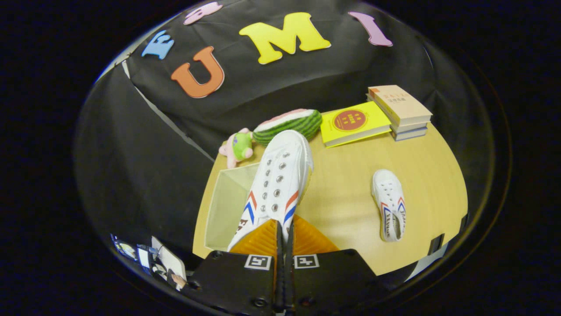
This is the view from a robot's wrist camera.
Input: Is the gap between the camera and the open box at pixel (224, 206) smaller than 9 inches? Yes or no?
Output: No
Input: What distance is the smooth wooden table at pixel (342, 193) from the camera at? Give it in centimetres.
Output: Around 38.7 centimetres
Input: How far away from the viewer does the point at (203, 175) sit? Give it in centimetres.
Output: Around 100.6 centimetres
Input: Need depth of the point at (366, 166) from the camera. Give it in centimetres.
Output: Around 41.7 centimetres
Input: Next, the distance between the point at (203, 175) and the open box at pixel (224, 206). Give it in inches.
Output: Around 31.6 inches
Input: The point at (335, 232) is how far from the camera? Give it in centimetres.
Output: Around 31.4 centimetres
